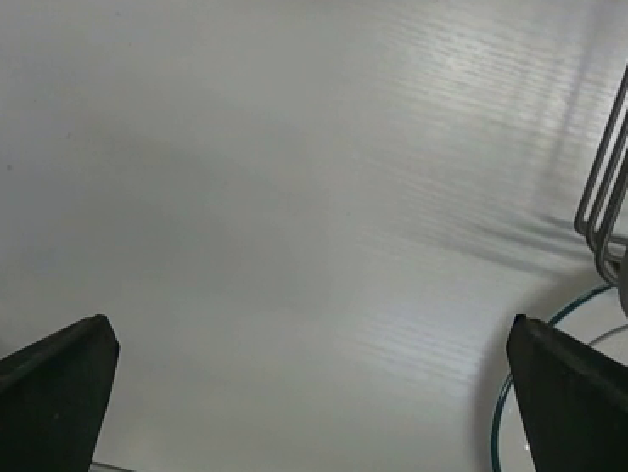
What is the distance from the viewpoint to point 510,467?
35.3 centimetres

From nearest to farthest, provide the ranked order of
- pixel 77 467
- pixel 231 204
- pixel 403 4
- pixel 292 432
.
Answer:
1. pixel 77 467
2. pixel 403 4
3. pixel 231 204
4. pixel 292 432

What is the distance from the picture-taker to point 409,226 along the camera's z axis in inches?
12.66

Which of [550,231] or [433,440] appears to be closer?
[550,231]

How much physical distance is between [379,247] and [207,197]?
0.09m

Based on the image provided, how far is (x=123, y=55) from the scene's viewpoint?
0.991ft

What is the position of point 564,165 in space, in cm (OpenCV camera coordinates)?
(12.0, -3.4, 31.4)

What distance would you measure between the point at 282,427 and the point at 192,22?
20.4 cm

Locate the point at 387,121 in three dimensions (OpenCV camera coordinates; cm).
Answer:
(3.5, -5.3, 30.9)

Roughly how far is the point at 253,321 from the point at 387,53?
14.4 cm

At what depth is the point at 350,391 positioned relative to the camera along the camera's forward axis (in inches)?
13.50

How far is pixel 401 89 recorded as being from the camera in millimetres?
305

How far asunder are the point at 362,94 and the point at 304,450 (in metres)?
0.19

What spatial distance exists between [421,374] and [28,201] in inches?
8.32

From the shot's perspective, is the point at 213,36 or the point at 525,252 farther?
the point at 525,252

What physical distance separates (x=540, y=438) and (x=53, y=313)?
27.0 cm

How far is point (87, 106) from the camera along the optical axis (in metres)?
0.31

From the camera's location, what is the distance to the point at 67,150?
0.31 meters

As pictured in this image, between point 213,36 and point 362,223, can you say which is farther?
point 362,223

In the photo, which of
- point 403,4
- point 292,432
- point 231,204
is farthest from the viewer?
point 292,432

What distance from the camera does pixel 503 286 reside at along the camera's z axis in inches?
12.95

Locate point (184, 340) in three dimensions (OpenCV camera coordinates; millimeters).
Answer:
(-65, 53, 336)

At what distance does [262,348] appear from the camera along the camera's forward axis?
33.7cm
